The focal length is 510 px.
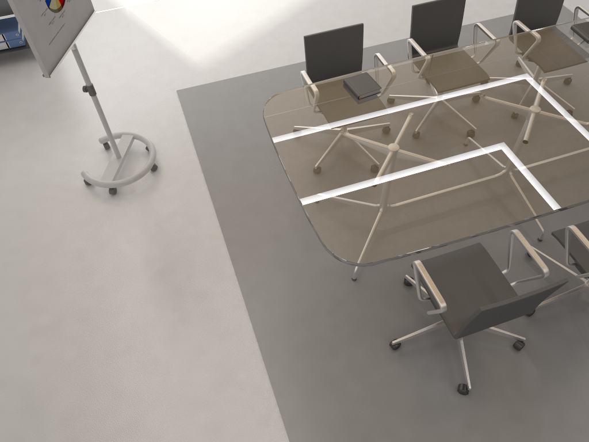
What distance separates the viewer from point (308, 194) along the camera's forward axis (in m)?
2.58

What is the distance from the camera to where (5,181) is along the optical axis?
3.69 metres

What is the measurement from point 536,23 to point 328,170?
7.82 ft

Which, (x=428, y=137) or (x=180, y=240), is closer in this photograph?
(x=428, y=137)

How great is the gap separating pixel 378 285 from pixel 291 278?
52 cm

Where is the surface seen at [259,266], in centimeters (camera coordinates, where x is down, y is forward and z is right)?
(28, 318, -22)

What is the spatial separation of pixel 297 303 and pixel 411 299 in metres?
0.68

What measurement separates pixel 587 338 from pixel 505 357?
1.61 ft

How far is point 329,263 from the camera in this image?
3.18 meters

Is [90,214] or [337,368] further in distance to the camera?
[90,214]

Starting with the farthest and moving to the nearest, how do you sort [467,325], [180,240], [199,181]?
[199,181] → [180,240] → [467,325]

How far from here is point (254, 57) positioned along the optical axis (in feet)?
14.9

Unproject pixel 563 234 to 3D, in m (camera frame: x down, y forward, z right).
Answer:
(0.07, 2.76, 1.46)

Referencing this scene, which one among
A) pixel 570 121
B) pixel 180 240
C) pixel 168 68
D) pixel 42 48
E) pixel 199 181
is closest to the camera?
pixel 42 48

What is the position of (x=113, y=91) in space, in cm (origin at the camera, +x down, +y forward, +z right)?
(-109, 430, -153)

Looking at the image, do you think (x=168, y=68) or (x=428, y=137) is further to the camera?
(x=168, y=68)

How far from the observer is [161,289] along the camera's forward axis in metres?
3.10

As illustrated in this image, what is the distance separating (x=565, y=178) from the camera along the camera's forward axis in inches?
103

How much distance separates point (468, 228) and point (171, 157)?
7.46ft

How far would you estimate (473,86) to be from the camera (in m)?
3.09

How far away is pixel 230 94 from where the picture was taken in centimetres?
423

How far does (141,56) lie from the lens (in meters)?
4.60

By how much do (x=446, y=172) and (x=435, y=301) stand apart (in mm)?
673
